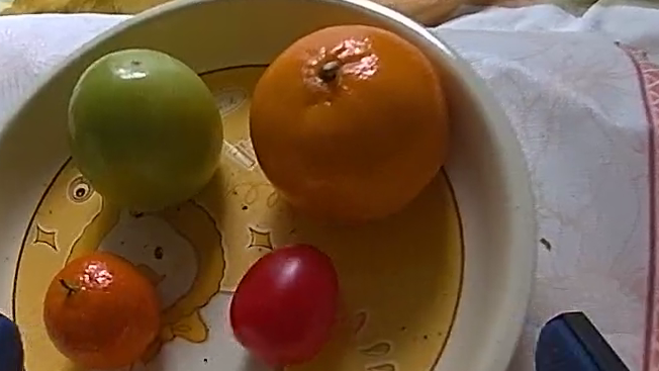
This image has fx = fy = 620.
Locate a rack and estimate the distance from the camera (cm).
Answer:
I can't tell, because I don't see any rack.
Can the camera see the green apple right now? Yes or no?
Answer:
yes
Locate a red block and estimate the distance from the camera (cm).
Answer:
I don't see a red block.
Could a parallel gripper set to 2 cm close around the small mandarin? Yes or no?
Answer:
no
